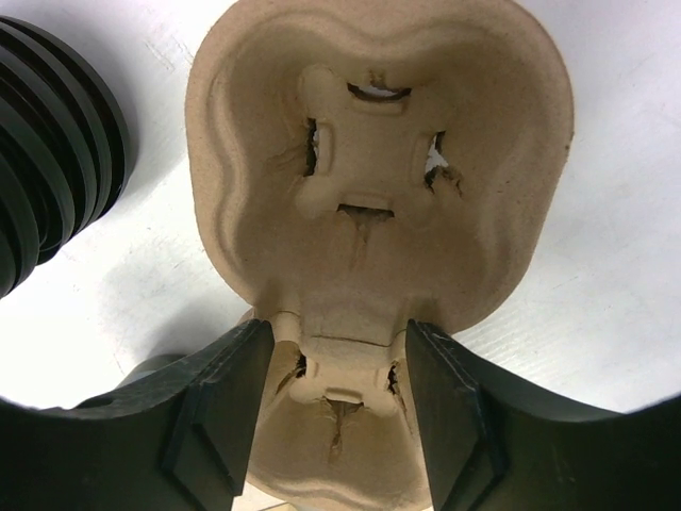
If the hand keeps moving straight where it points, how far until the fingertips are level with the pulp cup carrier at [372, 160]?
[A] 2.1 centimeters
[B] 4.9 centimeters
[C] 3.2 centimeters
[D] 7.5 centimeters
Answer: [B] 4.9 centimeters
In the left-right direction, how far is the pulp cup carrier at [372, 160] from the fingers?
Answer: right: 1.6 centimeters
